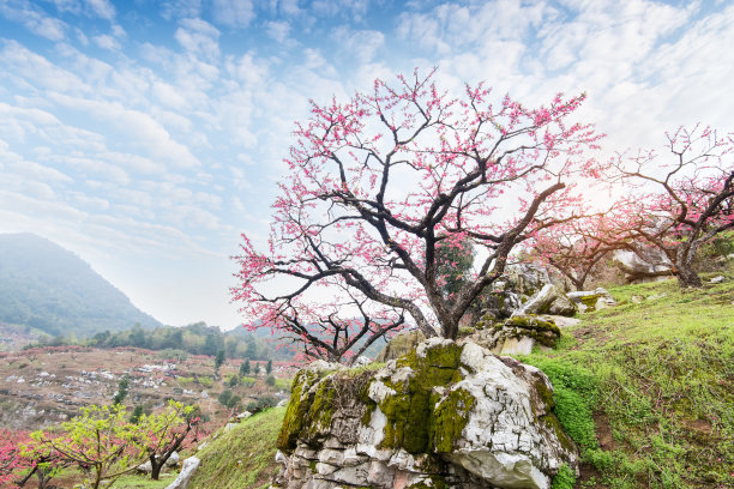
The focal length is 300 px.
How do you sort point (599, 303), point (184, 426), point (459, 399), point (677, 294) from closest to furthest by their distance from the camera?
point (459, 399) → point (677, 294) → point (599, 303) → point (184, 426)

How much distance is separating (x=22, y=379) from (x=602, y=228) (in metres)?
86.5

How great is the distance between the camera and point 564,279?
18.0 metres

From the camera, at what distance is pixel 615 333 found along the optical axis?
7352 millimetres

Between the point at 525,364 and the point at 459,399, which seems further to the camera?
the point at 525,364

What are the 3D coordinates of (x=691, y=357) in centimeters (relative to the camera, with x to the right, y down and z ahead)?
(563, 197, 516)

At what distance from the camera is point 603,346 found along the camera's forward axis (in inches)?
260

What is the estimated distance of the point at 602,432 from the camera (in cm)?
492

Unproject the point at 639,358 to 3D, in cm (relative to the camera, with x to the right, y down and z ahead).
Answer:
(521, 219, 568)

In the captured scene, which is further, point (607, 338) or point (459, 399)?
point (607, 338)

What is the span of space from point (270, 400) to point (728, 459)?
4610 centimetres

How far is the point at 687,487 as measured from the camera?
3707 millimetres

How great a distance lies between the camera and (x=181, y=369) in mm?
67062

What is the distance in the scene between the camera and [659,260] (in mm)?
17109

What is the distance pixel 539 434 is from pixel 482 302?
13.3m

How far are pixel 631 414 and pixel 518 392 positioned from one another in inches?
81.5

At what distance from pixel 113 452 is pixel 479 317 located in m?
15.3

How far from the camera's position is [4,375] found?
177 ft

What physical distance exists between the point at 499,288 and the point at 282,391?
54.5m

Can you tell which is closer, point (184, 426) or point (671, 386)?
point (671, 386)

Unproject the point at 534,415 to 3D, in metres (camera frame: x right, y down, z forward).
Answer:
(2.58, 2.63, 4.58)

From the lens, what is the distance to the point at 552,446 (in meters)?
4.48

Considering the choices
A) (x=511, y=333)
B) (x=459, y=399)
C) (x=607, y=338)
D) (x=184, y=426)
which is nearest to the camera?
(x=459, y=399)
